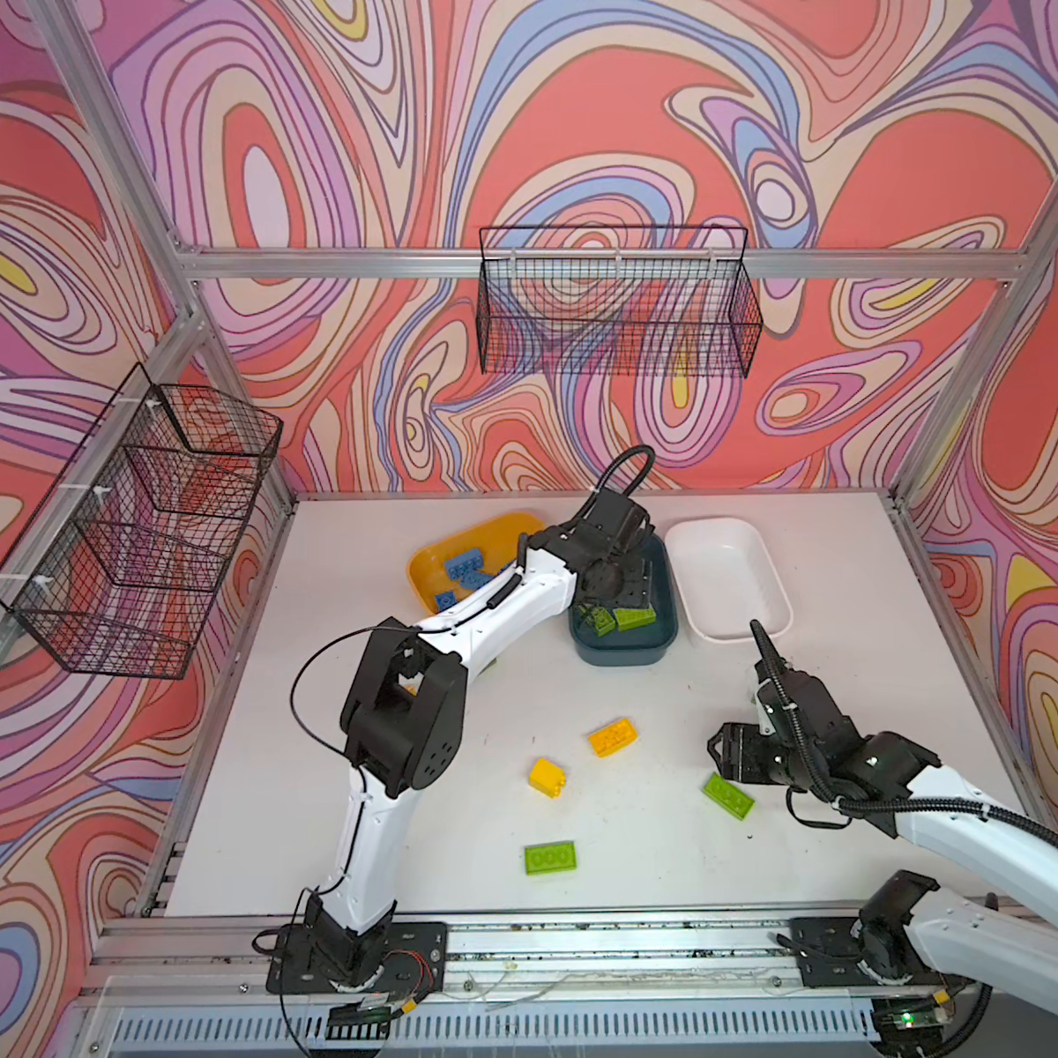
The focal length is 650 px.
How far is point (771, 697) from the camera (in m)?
0.657
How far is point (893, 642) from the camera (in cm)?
103.0
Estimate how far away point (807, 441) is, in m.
1.208
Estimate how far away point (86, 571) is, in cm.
72.0
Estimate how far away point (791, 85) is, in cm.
80.6
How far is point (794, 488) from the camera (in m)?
1.291
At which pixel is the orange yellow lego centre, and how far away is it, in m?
(606, 741), 0.916 m
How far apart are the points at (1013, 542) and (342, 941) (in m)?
1.035
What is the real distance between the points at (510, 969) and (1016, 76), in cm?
122.6
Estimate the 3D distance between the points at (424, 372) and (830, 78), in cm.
69.6
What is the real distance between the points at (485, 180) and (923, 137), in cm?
57.5
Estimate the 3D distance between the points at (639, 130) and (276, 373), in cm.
67.4
